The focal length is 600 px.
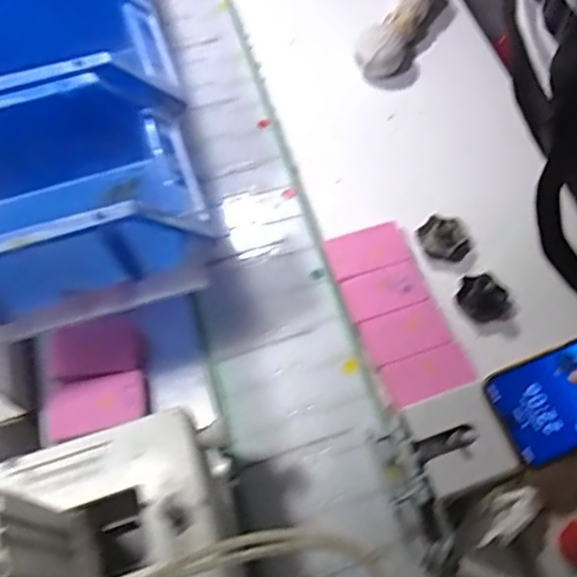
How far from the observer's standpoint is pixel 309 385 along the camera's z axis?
49.5 centimetres

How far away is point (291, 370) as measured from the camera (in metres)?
0.504

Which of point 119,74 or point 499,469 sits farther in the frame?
point 119,74

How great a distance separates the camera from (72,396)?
1.620 feet

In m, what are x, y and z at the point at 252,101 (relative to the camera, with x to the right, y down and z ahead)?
(-0.034, -0.196, 0.666)

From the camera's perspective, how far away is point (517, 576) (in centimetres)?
37.5

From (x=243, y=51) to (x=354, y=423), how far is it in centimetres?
45.2

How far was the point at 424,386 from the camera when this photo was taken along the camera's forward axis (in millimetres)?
470

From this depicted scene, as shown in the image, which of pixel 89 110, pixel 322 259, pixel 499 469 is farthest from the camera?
pixel 322 259

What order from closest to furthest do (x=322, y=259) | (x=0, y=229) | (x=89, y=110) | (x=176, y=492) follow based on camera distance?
(x=176, y=492), (x=89, y=110), (x=0, y=229), (x=322, y=259)

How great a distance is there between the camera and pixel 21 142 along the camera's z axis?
453 millimetres

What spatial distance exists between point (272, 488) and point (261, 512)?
18 millimetres

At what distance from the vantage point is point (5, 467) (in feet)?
1.250

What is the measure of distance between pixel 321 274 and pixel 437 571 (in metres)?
0.268

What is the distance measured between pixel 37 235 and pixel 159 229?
67mm

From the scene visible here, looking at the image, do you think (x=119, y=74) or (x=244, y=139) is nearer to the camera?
(x=119, y=74)

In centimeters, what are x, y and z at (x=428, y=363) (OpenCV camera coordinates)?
(11.6, 6.2, 47.6)

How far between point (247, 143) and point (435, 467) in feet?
1.235

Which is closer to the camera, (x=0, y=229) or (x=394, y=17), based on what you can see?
(x=0, y=229)

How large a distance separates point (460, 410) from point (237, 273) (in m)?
0.235

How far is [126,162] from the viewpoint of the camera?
19.16 inches

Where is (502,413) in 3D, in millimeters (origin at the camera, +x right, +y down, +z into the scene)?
(154, 90, 407)

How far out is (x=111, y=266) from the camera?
40.8 centimetres
